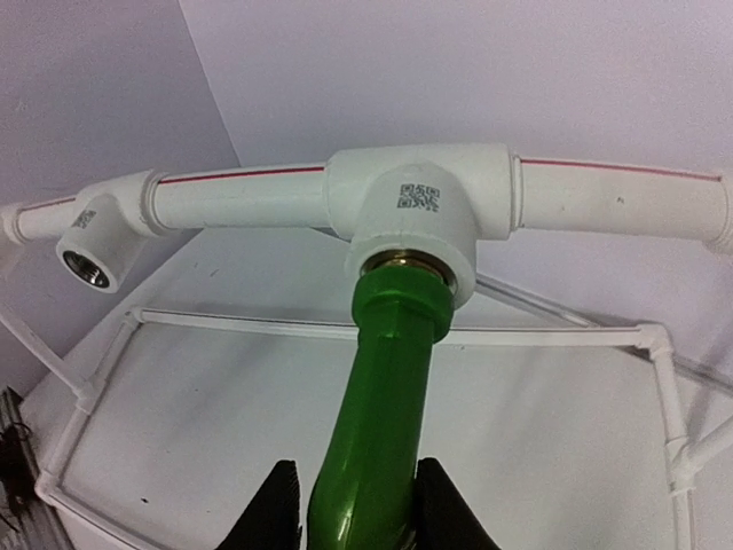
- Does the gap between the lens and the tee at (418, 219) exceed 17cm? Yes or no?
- No
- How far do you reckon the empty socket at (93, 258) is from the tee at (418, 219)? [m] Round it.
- ~0.14m
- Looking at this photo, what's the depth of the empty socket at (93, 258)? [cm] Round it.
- ~15cm
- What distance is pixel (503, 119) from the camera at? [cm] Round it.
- ~42cm
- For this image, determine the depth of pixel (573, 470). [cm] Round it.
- ~37cm
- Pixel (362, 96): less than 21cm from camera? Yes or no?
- No
